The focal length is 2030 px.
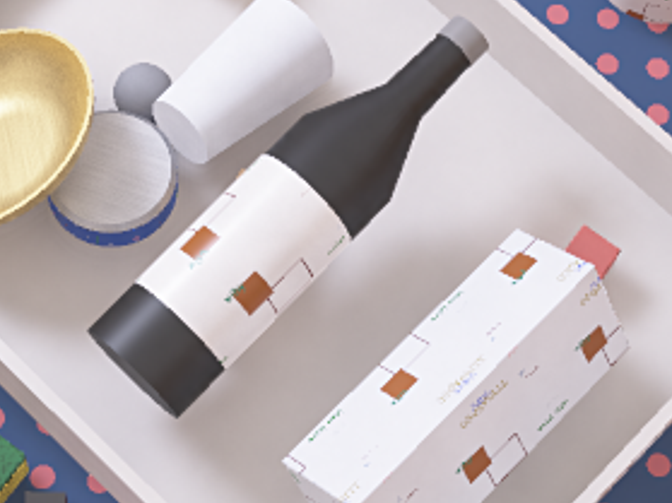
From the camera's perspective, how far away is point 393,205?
1342 millimetres

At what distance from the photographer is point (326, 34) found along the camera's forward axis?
138.2 centimetres

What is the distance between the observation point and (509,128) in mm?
1367

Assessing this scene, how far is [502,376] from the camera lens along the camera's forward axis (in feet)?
3.959

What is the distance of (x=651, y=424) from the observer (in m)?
1.225

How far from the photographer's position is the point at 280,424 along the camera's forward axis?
128.5cm

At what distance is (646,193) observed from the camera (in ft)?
4.449
